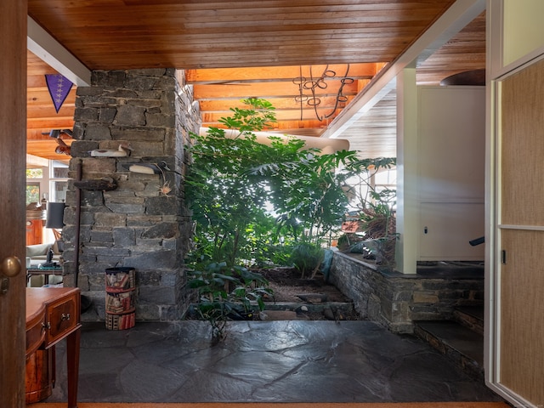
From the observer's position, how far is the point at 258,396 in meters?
2.07

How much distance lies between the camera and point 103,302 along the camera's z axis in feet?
11.5

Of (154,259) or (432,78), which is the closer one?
(154,259)

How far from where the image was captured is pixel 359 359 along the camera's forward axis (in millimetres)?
2588

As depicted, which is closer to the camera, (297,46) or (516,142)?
(516,142)

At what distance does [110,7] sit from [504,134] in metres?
2.70

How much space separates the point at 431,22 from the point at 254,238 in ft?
10.2

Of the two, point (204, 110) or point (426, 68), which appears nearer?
point (426, 68)

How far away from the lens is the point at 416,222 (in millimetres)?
3162

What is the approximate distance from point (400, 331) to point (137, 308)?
101 inches

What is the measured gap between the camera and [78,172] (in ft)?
11.5

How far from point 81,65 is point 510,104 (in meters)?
3.58

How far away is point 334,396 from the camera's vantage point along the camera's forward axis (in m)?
2.09

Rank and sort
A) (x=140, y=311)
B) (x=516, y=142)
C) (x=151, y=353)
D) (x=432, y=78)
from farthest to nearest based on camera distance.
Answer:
(x=432, y=78), (x=140, y=311), (x=151, y=353), (x=516, y=142)

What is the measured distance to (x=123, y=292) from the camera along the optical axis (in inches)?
128

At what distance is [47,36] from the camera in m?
2.79

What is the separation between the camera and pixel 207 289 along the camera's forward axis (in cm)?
363

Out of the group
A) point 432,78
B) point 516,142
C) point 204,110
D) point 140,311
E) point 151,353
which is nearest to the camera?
point 516,142

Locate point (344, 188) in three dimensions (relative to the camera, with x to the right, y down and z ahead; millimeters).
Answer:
(965, -209, 4598)

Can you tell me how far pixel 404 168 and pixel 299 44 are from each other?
1.45m

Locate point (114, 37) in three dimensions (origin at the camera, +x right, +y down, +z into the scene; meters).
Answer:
(-1.32, -1.39, 2.89)

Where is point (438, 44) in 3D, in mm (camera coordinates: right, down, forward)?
(1317, -1263, 2742)

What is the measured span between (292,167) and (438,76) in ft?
6.82
